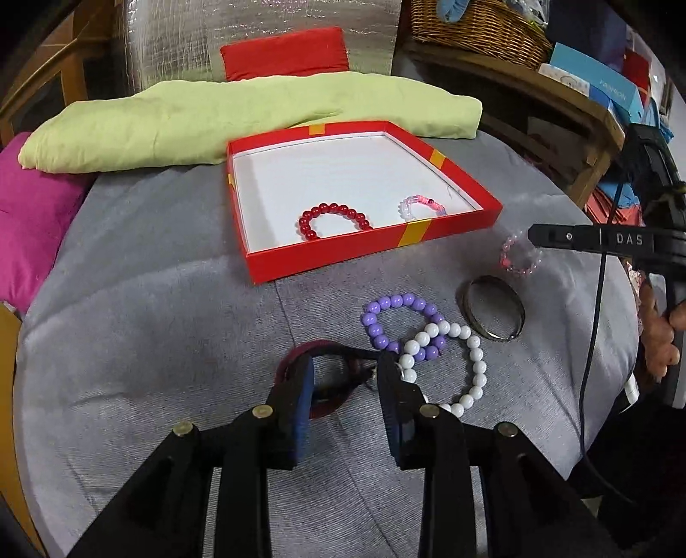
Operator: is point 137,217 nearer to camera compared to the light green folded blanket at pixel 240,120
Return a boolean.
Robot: True
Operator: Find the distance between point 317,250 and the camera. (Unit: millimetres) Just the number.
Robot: 186
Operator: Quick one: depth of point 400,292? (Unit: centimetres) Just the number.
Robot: 19.5
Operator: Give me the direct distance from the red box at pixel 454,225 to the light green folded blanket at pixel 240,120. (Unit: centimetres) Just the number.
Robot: 31.8
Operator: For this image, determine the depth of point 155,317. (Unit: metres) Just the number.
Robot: 0.168
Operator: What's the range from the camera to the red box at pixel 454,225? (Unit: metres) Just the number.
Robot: 0.228
